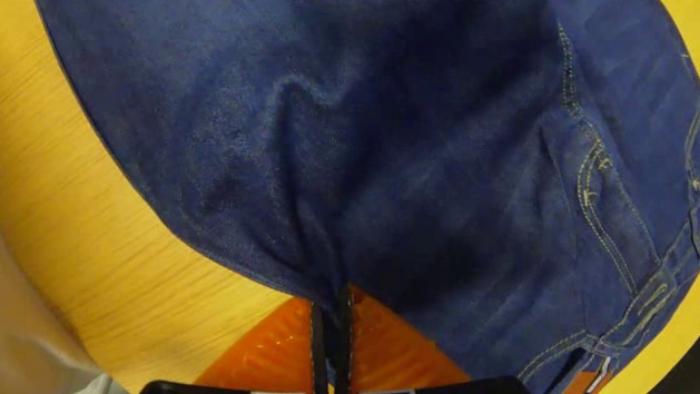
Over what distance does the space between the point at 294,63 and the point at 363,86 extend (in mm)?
26

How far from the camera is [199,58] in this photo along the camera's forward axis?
0.11 metres

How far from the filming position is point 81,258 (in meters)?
0.11

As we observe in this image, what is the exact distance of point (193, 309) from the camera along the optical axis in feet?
0.40

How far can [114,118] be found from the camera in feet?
0.35

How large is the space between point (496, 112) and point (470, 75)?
21 millimetres

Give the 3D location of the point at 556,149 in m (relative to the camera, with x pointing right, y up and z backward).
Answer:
(0.095, 0.021, -0.142)

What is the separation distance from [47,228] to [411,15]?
0.18 meters

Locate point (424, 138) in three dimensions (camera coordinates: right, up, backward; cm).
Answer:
(2.8, 2.4, -12.8)

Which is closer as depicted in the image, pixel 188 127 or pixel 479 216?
pixel 188 127

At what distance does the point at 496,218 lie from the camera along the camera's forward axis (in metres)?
0.14

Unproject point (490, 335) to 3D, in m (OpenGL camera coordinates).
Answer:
(0.063, -0.072, -0.141)

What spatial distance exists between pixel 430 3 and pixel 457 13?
0.01 m

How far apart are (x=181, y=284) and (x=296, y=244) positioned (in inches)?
1.90

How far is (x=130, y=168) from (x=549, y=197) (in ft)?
0.56

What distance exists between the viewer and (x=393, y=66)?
0.12 meters

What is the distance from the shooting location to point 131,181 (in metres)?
0.11

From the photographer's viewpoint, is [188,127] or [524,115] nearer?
[188,127]

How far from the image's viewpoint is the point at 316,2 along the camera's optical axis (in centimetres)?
11.2

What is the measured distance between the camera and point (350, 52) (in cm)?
11.8

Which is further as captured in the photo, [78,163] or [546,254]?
[546,254]
